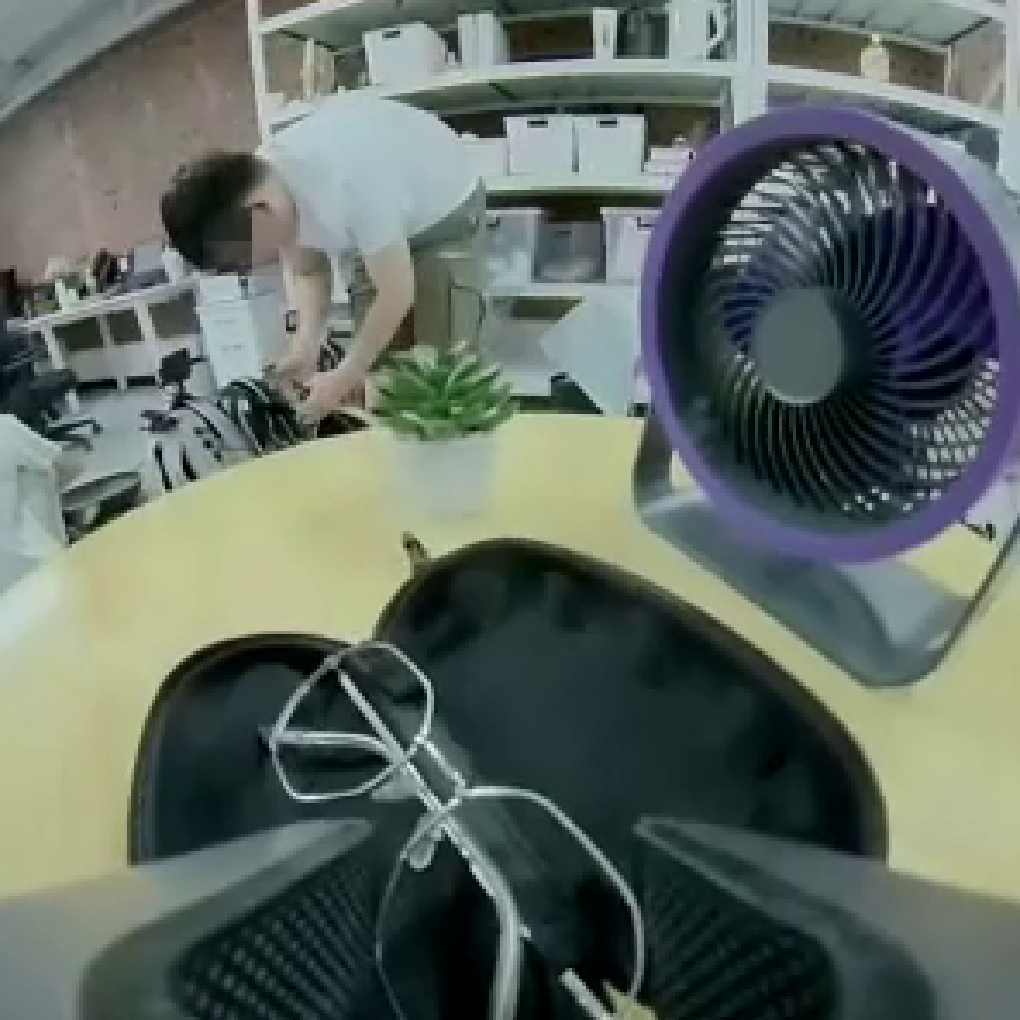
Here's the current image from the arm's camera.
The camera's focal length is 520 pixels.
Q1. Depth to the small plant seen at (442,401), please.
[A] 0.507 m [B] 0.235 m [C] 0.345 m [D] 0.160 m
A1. [B]

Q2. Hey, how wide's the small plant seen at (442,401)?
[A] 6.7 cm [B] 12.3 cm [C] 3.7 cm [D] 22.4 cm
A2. [A]

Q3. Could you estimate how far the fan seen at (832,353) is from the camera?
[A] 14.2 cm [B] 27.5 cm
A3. [A]

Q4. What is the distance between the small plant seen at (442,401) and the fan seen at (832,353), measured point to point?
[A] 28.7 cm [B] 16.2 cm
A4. [B]

